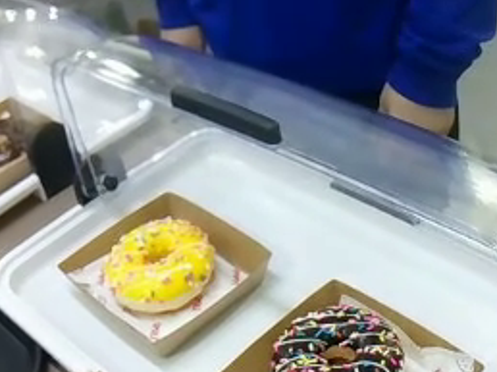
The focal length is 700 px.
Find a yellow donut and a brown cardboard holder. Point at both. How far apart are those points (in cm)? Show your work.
Yellow donut: at (162, 263), depth ≈ 56.6 cm
Brown cardboard holder: at (234, 247), depth ≈ 59.4 cm
Gap across the image ≈ 5.9 cm
Depth gap = 59.4 - 56.6 = 2.8 cm
Straight-line distance = sqrt(gap across the image^2 + depth gap^2) = sqrt(5.9^2 + 2.8^2) = 6.5 cm
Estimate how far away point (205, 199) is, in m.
0.679
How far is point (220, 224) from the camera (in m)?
0.600
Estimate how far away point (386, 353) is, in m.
0.484
